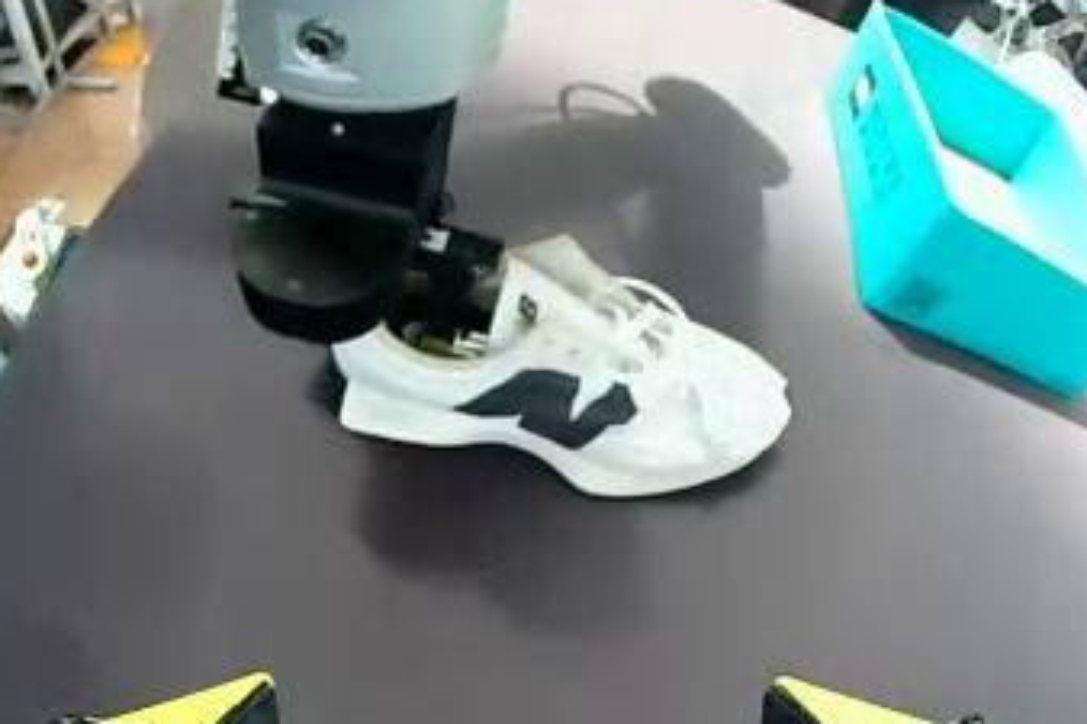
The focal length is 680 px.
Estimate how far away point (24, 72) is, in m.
1.39
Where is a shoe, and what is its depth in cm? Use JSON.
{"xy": [590, 374], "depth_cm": 35.5}
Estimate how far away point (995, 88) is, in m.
0.60
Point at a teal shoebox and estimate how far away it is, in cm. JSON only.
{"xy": [988, 246], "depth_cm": 42.7}
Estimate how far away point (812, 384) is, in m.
0.49
